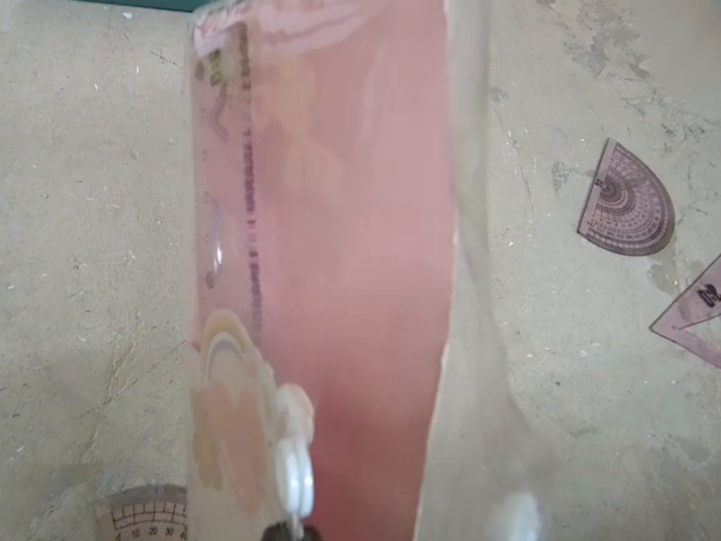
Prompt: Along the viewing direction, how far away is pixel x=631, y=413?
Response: Around 27.9 cm

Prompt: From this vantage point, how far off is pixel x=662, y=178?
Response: Around 39.0 cm

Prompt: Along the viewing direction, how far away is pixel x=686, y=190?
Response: Around 39.1 cm

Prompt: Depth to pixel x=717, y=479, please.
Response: Around 27.6 cm

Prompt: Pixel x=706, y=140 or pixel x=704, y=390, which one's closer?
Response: Pixel x=704, y=390

